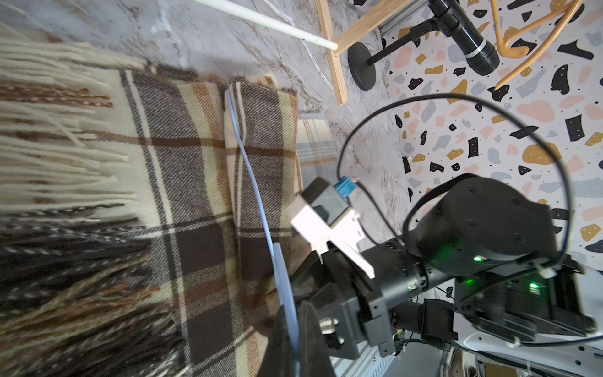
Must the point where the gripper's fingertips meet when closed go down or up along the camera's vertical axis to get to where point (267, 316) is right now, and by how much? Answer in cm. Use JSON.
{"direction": "down", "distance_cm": 6.8}

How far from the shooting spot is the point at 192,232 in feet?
0.669

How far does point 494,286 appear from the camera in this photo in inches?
7.02

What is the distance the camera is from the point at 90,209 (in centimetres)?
15.5

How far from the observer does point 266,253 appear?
8.98 inches

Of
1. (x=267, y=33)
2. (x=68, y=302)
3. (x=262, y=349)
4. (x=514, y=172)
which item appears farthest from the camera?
(x=514, y=172)

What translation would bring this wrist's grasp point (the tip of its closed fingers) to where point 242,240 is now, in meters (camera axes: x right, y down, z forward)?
(-0.058, -0.007, 0.128)

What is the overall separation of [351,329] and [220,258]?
141mm

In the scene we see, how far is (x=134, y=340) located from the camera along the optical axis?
169 millimetres

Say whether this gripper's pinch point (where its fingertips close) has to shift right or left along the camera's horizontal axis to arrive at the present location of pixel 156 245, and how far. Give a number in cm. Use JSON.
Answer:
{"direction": "left", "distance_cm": 12.4}

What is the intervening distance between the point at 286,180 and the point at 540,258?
8.66 inches

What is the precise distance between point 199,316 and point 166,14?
31.6 cm

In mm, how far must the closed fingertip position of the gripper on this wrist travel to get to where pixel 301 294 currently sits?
123

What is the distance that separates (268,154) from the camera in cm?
25.3

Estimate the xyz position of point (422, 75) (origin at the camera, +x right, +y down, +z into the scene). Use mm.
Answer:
(392, -355, 665)

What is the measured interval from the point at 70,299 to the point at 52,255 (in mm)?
30

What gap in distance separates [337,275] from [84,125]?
0.786ft

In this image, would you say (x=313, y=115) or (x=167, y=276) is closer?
(x=167, y=276)

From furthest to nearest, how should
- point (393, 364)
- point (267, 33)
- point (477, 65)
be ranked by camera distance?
point (393, 364), point (477, 65), point (267, 33)

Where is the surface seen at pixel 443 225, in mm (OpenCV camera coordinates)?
(110, 21, 160)

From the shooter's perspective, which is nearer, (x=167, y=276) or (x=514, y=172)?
(x=167, y=276)

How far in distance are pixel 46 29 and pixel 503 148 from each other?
863 millimetres

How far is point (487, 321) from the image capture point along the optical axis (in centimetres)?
18.9

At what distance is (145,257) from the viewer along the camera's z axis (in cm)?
17.8

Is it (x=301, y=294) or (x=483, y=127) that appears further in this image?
(x=483, y=127)

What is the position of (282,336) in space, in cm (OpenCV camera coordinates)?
(-0.5, 4.5, 7.3)

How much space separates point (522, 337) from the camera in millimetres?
178
